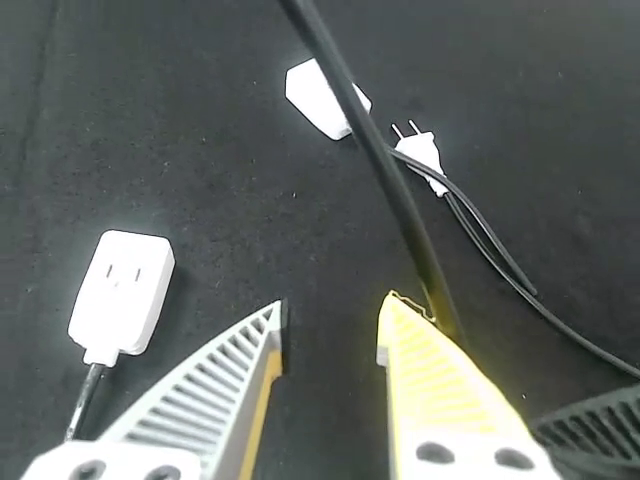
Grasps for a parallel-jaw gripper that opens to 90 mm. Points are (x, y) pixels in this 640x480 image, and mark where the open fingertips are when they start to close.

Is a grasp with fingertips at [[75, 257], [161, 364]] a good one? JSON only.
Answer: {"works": true}

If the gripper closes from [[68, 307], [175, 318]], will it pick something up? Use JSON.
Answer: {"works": true}

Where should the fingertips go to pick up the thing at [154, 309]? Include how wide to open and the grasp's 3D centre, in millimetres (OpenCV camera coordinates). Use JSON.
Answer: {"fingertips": [[59, 306], [183, 324]], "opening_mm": 54, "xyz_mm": [-83, 36, 202]}

